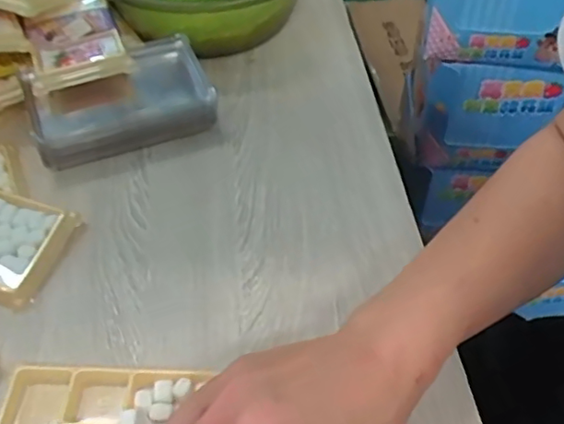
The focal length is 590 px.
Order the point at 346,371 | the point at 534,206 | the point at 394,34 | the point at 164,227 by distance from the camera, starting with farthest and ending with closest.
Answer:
the point at 394,34, the point at 164,227, the point at 534,206, the point at 346,371

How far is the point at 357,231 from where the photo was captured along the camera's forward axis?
0.424 metres

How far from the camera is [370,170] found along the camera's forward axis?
1.535 ft

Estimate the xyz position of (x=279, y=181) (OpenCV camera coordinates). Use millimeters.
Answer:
(-2, -24, 463)

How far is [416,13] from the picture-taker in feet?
4.182

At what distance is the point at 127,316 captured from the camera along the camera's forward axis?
1.248 feet

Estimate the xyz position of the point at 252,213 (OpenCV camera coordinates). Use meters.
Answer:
(-0.022, 0.001, 0.440)

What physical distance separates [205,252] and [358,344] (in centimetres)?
16.7

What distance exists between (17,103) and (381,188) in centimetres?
31.0

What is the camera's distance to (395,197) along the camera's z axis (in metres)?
0.445

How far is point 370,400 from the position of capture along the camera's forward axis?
0.264 meters

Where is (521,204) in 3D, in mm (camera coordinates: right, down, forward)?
(135, -4, 334)

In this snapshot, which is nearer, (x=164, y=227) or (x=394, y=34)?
(x=164, y=227)

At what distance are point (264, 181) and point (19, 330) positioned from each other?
20.1cm

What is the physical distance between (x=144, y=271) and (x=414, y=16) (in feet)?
3.405

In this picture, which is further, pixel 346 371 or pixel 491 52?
pixel 491 52

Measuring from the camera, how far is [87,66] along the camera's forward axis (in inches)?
18.00

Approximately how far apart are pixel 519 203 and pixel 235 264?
0.612 ft

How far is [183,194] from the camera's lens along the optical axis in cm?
45.0

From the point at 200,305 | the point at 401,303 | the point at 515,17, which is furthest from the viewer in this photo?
the point at 515,17

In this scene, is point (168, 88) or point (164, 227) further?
point (168, 88)

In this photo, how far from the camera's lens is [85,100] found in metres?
0.473

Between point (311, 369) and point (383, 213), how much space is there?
18.7 centimetres
